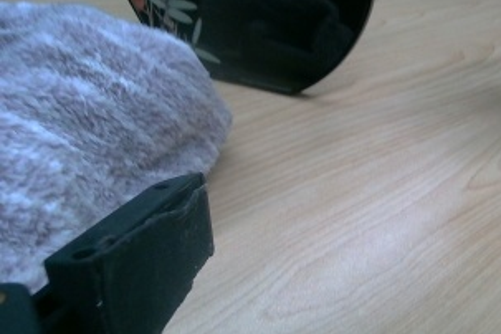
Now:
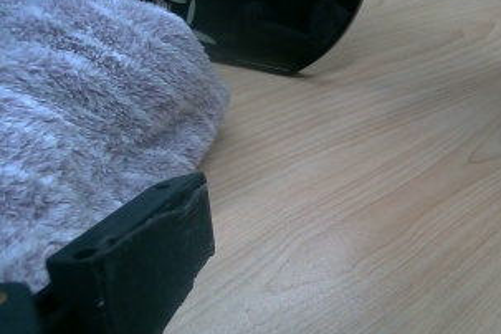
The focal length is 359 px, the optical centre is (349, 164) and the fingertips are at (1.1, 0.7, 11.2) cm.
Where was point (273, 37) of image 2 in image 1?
[277, 57]
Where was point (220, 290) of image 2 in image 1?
[217, 315]
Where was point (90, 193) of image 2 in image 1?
[92, 217]
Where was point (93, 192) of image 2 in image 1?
[95, 216]
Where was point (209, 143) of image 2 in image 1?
[210, 164]
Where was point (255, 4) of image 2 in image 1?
[259, 22]
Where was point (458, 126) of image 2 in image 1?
[458, 150]
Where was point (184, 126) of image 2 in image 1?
[186, 149]
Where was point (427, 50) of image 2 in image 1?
[428, 72]
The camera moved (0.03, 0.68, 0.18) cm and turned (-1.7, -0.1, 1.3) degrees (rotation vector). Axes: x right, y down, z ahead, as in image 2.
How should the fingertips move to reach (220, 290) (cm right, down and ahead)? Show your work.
Match in image 1: (217, 315)
Lens distortion: small, but the point shifts too little to triangulate reliably
Depth by eye: about 13.3 cm
Right of the camera = (x - centre x) * depth / focal length = (220 - 349) * 13.3 / 359 = -4.8 cm
Down from the camera = (y - centre y) * depth / focal length = (290 - 164) * 13.3 / 359 = 4.7 cm
From the fingertips = (right, down, depth) - fingertips = (-4.8, 4.7, 13.3) - (1.1, 0.7, 11.2) = (-5.9, 4.0, 2.1) cm
Would the fingertips close on that exact spot? no
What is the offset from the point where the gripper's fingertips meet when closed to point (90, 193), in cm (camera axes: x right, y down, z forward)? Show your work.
Match in image 1: (92, 217)
Lens distortion: small
With the camera's turn undone = (92, 217) rotated by (1.7, 0.1, -1.3) degrees = (95, 212)
Disparity in y = 212 - 193 = 19 px
Pixels from centre = 212 - 164 = 48 px
Depth = (focal length * move down - pixels from centre * move ahead) / disparity = (359 * 0.68 - 48 * 0.18) / 19 = (244.12 - 8.64) / 19 = 235.48 / 19 = 12.4 cm
Right of the camera = (x - centre x) * depth / focal length = (90 - 349) * 12.4 / 359 = -8.9 cm
Down from the camera = (y - centre y) * depth / focal length = (193 - 164) * 12.4 / 359 = 1.0 cm
From the fingertips = (right, down, depth) - fingertips = (-8.9, 1.0, 12.4) - (1.1, 0.7, 11.2) = (-10.0, 0.3, 1.2) cm
Would the fingertips close on that exact spot? no
